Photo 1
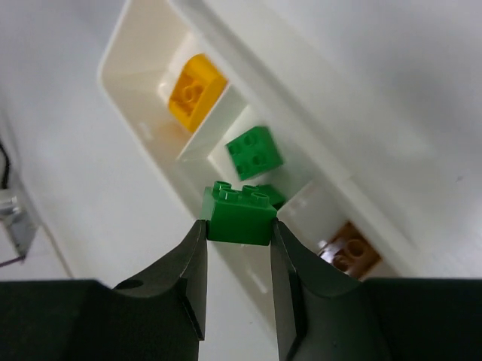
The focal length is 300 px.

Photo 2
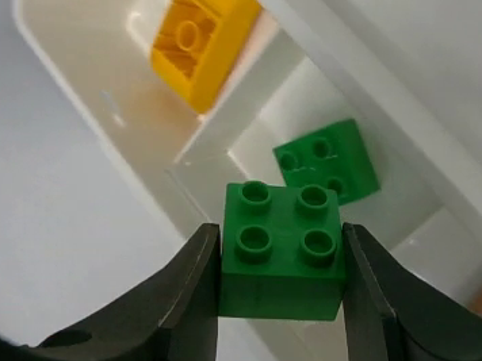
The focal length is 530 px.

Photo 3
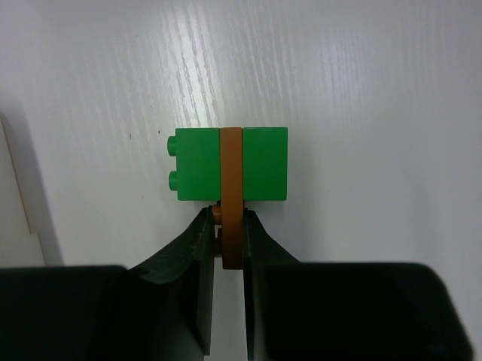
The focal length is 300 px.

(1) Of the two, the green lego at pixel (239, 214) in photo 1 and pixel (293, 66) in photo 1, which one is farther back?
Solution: Pixel (293, 66) in photo 1.
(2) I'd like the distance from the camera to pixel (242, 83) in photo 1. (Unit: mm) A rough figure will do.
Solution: 175 millimetres.
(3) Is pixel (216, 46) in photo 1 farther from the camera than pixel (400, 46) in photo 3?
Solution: Yes.
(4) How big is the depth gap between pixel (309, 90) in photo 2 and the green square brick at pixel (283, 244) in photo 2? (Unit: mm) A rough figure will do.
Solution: 95 millimetres.
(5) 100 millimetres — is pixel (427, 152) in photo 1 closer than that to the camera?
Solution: No.
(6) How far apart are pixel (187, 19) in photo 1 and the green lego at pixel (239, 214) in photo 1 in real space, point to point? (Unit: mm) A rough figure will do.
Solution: 139 millimetres.
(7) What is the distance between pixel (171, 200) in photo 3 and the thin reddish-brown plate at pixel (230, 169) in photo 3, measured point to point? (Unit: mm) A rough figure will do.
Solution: 50 millimetres.
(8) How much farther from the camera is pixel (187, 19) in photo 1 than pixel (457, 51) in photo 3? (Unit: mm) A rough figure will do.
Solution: 38 millimetres.
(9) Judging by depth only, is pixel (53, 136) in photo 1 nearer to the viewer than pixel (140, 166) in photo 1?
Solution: No.
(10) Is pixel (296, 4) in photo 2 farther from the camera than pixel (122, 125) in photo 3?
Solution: Yes.
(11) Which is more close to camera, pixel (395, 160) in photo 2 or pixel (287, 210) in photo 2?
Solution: Pixel (287, 210) in photo 2.
